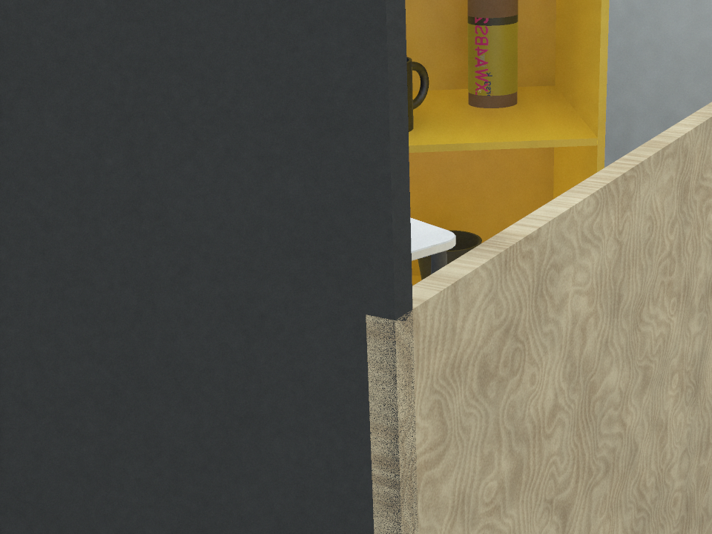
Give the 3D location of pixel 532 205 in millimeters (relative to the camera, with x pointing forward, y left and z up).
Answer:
(1648, -233, 81)

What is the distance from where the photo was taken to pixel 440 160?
5.338 ft

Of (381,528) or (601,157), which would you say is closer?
(381,528)

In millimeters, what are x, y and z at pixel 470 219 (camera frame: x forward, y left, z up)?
(1654, -151, 62)

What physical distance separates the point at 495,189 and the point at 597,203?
26.85 inches

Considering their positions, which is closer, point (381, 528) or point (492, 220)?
point (381, 528)

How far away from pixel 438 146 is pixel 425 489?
60.6 cm

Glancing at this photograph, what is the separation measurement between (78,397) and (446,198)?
2.726 ft

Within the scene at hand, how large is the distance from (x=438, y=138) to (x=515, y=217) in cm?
33.2

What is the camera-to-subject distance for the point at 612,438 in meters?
1.072

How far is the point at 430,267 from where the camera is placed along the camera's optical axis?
1.539 m

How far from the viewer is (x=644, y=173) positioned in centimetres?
104.0

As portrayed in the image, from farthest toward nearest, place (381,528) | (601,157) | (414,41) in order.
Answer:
(414,41), (601,157), (381,528)

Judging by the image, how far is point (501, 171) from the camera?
163.3 cm

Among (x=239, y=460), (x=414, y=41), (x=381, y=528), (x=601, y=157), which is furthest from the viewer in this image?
(x=414, y=41)

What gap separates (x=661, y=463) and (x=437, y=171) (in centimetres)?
56.3

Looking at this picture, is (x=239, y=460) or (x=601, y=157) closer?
(x=239, y=460)

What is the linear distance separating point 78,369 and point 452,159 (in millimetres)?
832

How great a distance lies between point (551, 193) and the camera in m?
1.643

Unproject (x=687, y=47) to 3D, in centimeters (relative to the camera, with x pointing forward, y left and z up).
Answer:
(389.9, -103.1, 68.2)

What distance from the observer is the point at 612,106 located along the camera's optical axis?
4.017 m

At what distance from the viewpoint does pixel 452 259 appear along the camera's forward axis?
1525 millimetres

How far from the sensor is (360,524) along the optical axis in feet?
2.575
